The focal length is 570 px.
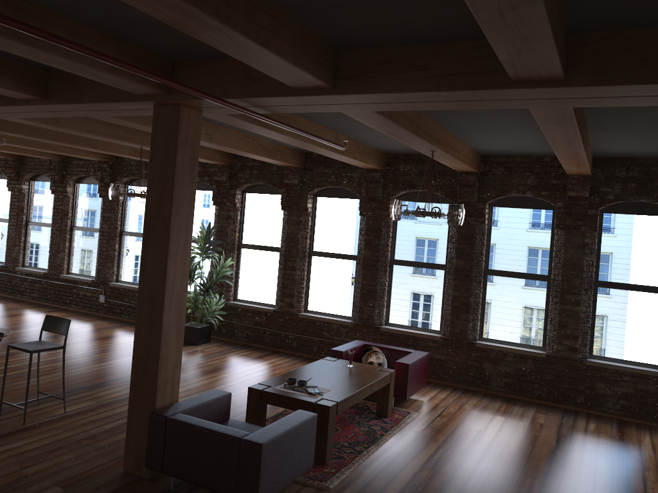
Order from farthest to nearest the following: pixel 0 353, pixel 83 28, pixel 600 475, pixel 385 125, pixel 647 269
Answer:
1. pixel 0 353
2. pixel 647 269
3. pixel 600 475
4. pixel 385 125
5. pixel 83 28

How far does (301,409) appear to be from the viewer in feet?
16.0

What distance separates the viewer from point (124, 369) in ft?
25.6

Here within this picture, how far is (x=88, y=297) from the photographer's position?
38.5 feet

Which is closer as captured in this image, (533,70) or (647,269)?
(533,70)

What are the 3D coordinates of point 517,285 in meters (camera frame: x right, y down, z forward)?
(2.70, 0.93, 8.16)

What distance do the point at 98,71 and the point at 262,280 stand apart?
6502mm

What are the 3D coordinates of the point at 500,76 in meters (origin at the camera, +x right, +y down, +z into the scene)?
(1.03, -0.86, 3.41)

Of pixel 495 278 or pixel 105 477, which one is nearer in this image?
pixel 105 477

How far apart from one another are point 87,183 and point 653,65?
450 inches

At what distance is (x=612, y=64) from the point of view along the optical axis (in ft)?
10.3

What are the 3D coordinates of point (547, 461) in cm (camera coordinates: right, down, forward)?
(219, 243, 571)

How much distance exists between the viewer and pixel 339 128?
6951 millimetres

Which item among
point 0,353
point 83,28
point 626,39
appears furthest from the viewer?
point 0,353

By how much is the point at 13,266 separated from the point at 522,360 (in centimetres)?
1103

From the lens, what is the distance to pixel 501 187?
8.11m

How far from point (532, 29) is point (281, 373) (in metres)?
6.70

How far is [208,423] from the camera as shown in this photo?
4357 millimetres

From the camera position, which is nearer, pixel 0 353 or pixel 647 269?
pixel 647 269

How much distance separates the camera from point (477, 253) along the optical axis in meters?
8.29

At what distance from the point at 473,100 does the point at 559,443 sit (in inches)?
174

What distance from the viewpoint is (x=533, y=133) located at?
6319mm

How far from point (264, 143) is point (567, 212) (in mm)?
4367
